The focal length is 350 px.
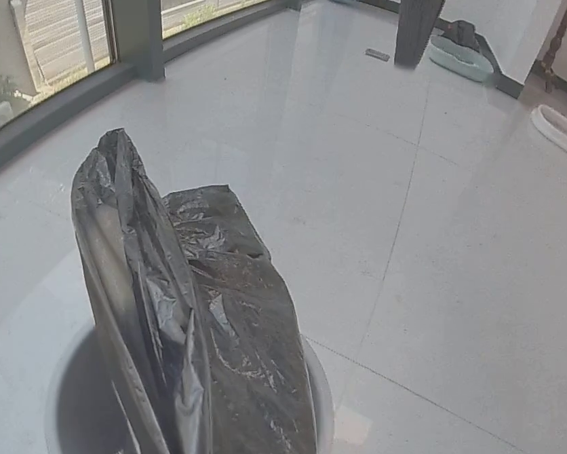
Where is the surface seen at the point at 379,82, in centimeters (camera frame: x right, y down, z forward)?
(42.1, -61.6, 153.6)

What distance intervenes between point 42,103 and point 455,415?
4.055 ft

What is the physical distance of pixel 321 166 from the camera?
970 millimetres

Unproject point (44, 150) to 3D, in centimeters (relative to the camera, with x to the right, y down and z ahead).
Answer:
(-65.6, -25.0, 86.7)

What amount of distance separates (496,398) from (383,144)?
2.552ft

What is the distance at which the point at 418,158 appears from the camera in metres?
1.108

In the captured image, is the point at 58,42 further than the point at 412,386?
Yes

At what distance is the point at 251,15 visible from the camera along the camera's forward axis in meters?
1.768

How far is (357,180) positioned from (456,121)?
757 mm

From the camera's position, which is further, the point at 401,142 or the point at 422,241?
the point at 401,142

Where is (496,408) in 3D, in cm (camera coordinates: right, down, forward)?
(39.9, 29.4, 55.6)

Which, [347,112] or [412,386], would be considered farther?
[347,112]

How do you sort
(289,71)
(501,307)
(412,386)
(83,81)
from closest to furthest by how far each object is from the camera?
(412,386) < (501,307) < (83,81) < (289,71)

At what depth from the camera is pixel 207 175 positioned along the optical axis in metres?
0.864

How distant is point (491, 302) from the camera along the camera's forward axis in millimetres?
738

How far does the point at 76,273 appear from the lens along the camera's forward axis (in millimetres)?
589

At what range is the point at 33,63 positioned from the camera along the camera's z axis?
793mm

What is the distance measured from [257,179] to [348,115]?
519mm

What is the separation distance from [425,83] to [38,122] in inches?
63.95

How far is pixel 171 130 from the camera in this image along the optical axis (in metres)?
1.002

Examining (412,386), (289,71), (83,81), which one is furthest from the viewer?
(289,71)

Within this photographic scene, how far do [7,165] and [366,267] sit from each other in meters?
0.954

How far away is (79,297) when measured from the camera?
0.553m
